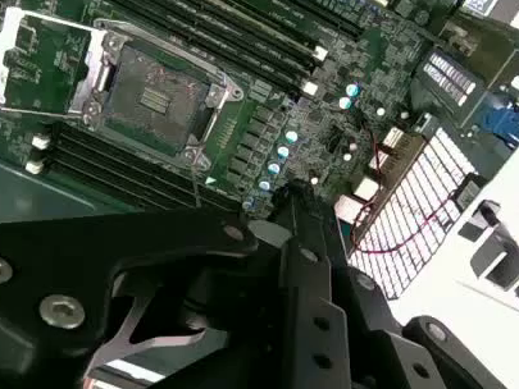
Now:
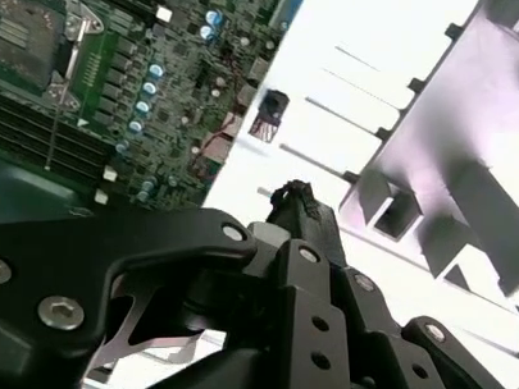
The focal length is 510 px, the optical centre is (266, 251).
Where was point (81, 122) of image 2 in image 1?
[209, 180]
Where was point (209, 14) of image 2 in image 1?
[349, 87]
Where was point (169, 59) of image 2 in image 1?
[303, 124]
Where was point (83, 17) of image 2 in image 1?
[226, 87]
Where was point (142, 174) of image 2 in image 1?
hidden
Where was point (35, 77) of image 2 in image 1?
[171, 140]
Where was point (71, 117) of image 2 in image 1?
[200, 175]
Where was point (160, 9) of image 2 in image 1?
[307, 83]
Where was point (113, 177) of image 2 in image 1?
hidden
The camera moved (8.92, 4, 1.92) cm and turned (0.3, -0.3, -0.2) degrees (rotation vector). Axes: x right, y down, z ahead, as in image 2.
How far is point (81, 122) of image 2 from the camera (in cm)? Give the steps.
Same point in image 1: (209, 180)
Lens distortion: small
With the camera's turn undone = (209, 180) rotated by (-0.3, 0.3, 0.2) degrees = (212, 183)
Parallax in x = 212 - 81 = 131 px
Pixels from centre = 212 - 266 = -54 px
Depth = (focal length * move right - pixels from centre * move ahead) / parallax = (510 * 8.92 - (-54) * 1.92) / 131 = (4549.2 - (-103.68)) / 131 = 4652.88 / 131 = 35.5 cm
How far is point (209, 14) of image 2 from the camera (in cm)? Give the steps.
Same point in image 1: (349, 87)
Lens distortion: small
With the camera's turn undone = (349, 87) rotated by (-0.3, 0.3, 0.2) degrees = (352, 90)
Parallax in x = 352 - 209 = 143 px
Pixels from centre = 352 - 266 = 86 px
Depth = (focal length * move right - pixels from centre * move ahead) / parallax = (510 * 8.92 - 86 * 1.92) / 143 = (4549.2 - 165.12) / 143 = 4384.08 / 143 = 30.7 cm
